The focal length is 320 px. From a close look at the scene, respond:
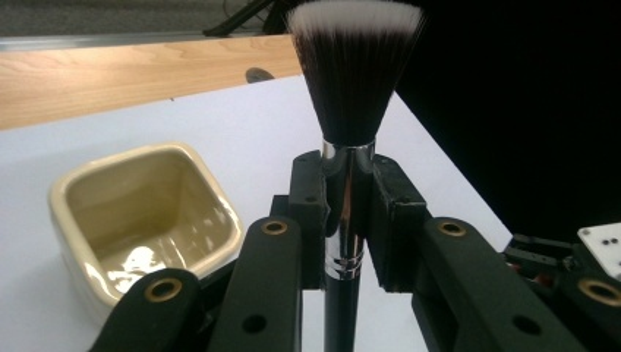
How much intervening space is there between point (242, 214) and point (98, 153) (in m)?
0.140

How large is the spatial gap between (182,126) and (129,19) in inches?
50.33

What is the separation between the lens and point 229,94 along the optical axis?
39.4cm

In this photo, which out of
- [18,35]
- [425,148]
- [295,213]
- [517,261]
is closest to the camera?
[295,213]

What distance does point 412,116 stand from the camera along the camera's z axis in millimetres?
579

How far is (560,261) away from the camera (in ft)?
1.106

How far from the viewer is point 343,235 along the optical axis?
0.305ft

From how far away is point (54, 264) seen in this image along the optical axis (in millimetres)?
229

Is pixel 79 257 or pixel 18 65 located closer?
pixel 79 257

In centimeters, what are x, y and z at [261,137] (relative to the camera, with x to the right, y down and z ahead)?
(-6.0, -4.7, 38.6)

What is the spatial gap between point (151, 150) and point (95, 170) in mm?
31

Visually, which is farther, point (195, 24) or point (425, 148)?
point (195, 24)

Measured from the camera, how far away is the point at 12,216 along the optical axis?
0.231m

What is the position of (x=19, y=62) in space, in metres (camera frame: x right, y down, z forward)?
(-0.285, -0.112, 0.310)

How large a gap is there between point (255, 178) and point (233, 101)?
107 mm

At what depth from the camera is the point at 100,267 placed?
0.494 ft

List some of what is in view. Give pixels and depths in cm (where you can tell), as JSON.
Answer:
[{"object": "makeup brush", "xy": [352, 96]}, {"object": "cup", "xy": [138, 213], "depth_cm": 23.8}]

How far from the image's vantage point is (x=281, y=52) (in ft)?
1.727
